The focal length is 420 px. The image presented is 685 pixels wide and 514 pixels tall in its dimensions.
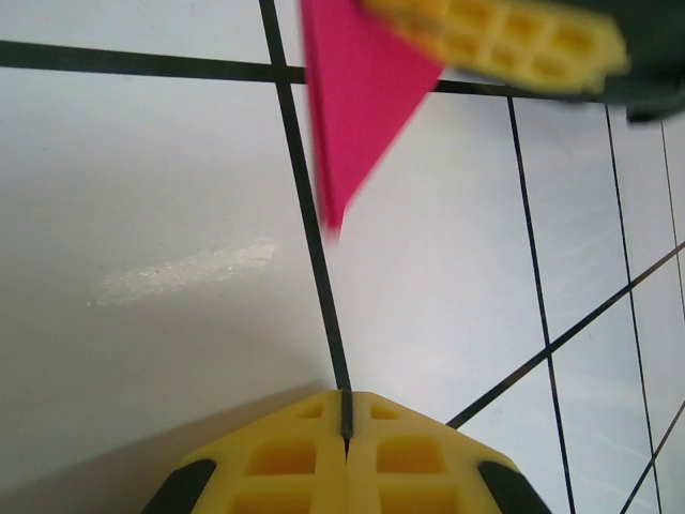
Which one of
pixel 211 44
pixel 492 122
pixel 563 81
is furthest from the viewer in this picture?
pixel 492 122

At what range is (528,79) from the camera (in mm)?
115

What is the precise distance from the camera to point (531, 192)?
16.3 centimetres

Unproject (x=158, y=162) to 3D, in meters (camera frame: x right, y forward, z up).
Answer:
(-0.033, 0.076, 0.018)

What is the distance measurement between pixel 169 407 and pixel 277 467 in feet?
0.072

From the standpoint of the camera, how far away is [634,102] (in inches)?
4.16

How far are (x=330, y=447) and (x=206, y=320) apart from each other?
33 millimetres

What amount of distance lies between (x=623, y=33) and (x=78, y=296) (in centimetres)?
11.2

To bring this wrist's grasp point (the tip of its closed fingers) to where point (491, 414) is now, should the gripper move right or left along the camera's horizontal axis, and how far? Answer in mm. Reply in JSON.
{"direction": "right", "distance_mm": 48}

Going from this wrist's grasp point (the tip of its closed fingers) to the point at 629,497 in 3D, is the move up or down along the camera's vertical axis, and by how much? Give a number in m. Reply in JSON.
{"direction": "down", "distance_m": 0.086}

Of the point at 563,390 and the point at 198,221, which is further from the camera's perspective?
the point at 563,390

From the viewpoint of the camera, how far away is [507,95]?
6.10 inches

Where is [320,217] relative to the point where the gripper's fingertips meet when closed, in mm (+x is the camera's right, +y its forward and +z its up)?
(-6, 5, 44)

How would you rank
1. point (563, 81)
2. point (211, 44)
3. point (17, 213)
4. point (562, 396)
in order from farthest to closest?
1. point (562, 396)
2. point (563, 81)
3. point (211, 44)
4. point (17, 213)

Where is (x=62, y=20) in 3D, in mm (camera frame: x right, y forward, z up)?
(-45, 68, 38)

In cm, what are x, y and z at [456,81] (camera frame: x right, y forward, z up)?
(3.7, 13.5, 5.7)

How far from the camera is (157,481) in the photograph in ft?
0.241

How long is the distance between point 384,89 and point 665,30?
6.0 centimetres

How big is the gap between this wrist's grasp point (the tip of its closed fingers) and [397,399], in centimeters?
2.3

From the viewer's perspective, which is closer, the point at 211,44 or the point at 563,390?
the point at 211,44

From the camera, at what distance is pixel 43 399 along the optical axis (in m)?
0.064

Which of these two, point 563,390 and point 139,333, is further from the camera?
point 563,390

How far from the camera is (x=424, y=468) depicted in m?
0.074

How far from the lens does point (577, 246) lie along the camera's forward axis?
187mm

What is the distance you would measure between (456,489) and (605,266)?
7.47 inches

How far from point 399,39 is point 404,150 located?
0.101 ft

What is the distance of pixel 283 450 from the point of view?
2.86 inches
